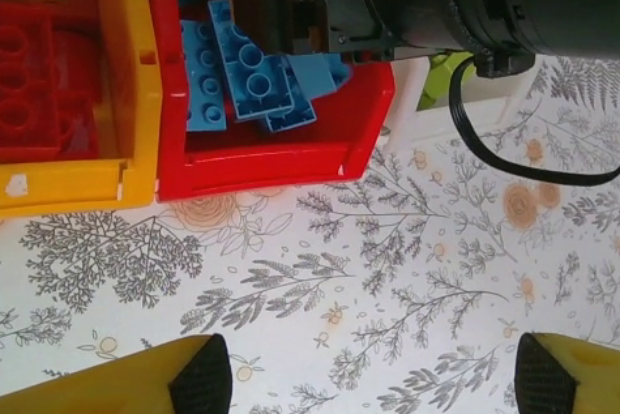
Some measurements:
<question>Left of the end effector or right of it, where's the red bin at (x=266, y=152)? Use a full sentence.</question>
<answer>Compared with the jaws, the red bin at (x=266, y=152) is off to the left.</answer>
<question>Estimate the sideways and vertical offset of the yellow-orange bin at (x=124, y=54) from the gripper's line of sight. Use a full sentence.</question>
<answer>Along its own axes, the gripper should go toward the yellow-orange bin at (x=124, y=54) by 10.7 cm left and 2.2 cm up.</answer>
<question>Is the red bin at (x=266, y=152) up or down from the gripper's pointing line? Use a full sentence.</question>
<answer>To aim directly at the red bin at (x=266, y=152), the end effector must shift, in its own frame, down.</answer>
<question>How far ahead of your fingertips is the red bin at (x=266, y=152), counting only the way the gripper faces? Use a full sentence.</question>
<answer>For the fingertips to be even with the red bin at (x=266, y=152), the arm must advance 17.5 cm.</answer>
